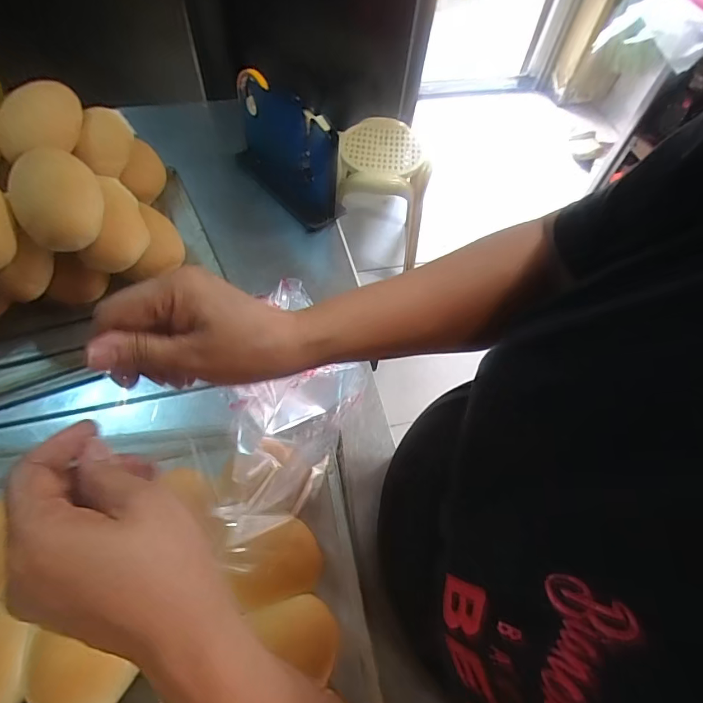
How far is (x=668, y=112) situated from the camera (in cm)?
138.8

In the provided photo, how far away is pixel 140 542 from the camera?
0.187 m

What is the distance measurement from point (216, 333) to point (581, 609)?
19.8 centimetres

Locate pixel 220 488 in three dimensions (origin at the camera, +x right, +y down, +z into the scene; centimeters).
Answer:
(-11.9, 12.4, 39.3)

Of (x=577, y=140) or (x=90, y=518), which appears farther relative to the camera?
(x=577, y=140)

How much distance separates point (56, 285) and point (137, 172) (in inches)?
8.12

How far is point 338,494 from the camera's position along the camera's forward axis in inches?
18.13

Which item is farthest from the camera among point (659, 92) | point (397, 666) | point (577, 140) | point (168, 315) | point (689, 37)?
point (577, 140)

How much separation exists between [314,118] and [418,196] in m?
0.797

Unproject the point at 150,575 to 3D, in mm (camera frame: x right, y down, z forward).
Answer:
(-84, 94, 182)

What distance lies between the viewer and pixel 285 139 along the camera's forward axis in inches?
23.91

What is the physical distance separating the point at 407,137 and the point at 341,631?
1263mm

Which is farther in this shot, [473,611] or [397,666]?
[397,666]

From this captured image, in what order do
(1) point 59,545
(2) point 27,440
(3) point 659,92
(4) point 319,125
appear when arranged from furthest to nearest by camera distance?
1. (3) point 659,92
2. (4) point 319,125
3. (2) point 27,440
4. (1) point 59,545

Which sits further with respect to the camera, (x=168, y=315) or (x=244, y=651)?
(x=168, y=315)

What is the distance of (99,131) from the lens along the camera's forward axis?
0.573 metres

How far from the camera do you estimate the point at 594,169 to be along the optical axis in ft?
5.728

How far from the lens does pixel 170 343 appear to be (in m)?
0.228

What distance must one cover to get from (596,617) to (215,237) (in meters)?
0.619

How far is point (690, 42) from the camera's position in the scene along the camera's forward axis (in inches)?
42.23

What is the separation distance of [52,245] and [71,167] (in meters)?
0.089

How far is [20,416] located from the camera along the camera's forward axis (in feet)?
1.586

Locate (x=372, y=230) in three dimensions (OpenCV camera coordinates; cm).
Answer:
(8.2, -47.4, 170.7)
